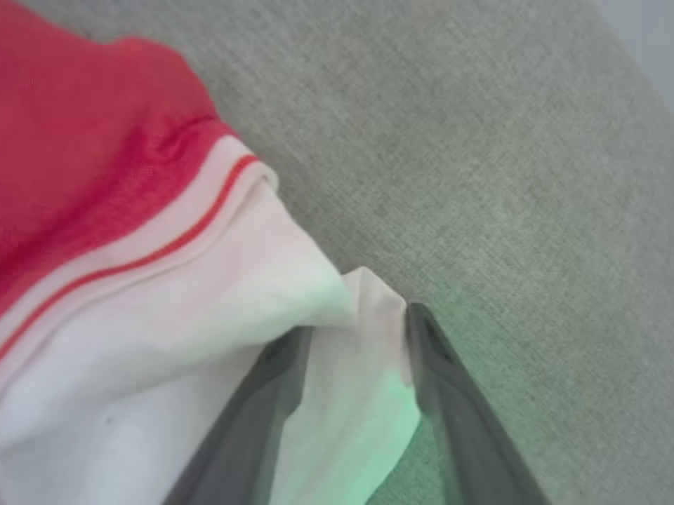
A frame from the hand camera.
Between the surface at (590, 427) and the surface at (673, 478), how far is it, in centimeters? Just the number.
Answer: 6.2
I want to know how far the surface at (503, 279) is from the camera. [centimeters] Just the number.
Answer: 11.6
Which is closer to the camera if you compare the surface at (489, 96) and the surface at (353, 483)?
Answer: surface at (353, 483)
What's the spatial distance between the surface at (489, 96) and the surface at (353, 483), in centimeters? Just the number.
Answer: 13.4
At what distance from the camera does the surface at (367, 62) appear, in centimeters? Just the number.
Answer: 10.8
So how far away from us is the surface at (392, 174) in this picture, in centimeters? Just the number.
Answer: 10.8
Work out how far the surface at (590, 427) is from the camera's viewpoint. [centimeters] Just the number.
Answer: 12.3
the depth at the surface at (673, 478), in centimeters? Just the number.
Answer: 13.5
